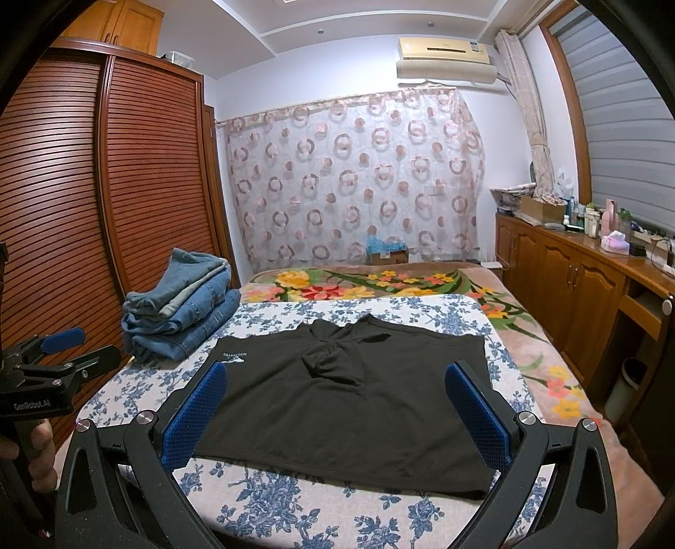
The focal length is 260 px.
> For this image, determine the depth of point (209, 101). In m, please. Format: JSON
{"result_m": 1.80}
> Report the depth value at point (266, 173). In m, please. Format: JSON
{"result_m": 2.08}
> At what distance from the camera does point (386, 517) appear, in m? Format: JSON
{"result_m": 0.09}
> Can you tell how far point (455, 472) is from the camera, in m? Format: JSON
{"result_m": 0.11}
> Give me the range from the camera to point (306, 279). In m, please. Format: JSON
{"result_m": 1.32}
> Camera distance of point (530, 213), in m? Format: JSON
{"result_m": 1.36}
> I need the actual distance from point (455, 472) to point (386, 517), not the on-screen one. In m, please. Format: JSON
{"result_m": 0.05}
